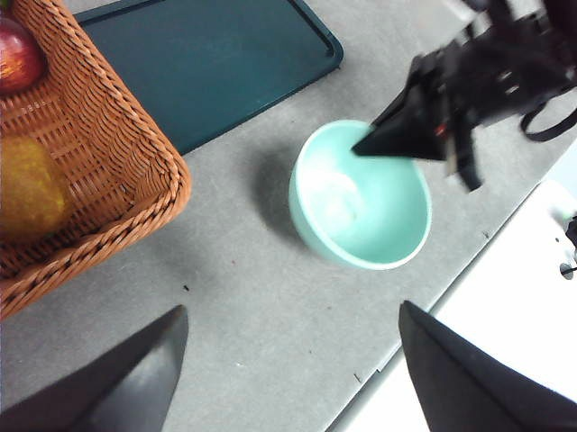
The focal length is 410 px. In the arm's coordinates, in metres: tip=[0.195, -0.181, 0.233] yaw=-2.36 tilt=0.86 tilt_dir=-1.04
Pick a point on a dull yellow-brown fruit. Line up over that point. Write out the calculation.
Dull yellow-brown fruit: pixel (27, 191)
Spot straight below the gripper: (217, 381)
Error right in the picture ≈ -0.137 m
Error up in the picture ≈ 0.105 m
Picture right, in the arm's axes = (cos(yaw), sin(yaw)) = (cos(-2.36), sin(-2.36)) = (-0.710, -0.704)
Picture up, in the arm's axes = (-sin(yaw), cos(yaw)) = (0.704, -0.710)
Move = error right × picture right + error up × picture up = -0.137 × (-0.710, -0.704) + 0.105 × (0.704, -0.710) = (0.171, 0.022) m
Target = tip + move = (0.195, -0.181) + (0.171, 0.022) = (0.366, -0.159) m
Length of the move = √(0.171² + 0.022²) = 0.172 m
Already lined up (within 0.02 m)? 0.172 ≥ 0.02, so no
